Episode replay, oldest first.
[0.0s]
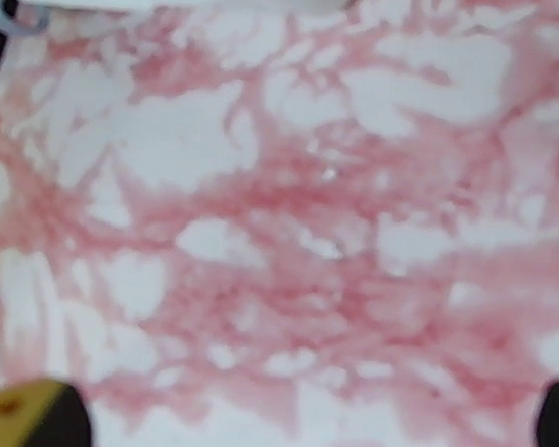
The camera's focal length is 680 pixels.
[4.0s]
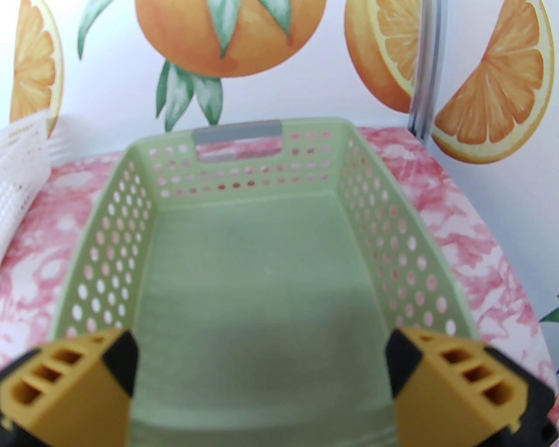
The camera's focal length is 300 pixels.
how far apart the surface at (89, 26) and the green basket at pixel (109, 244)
around 35.3 centimetres
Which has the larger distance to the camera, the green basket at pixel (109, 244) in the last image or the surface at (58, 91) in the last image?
the surface at (58, 91) in the last image
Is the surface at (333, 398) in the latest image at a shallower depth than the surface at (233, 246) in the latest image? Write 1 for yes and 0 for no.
1
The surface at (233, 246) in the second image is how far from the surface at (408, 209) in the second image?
around 15.1 centimetres
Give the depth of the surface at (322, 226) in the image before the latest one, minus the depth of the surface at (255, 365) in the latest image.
15.3 centimetres
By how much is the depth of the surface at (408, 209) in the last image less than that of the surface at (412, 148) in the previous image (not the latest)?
14.3 centimetres
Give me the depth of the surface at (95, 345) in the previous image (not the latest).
around 41.7 centimetres
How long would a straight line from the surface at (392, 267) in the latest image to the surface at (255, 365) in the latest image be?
around 11.4 centimetres
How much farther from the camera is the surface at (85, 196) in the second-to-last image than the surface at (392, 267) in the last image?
27.2 centimetres
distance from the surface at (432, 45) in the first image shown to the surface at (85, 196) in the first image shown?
around 26.3 centimetres
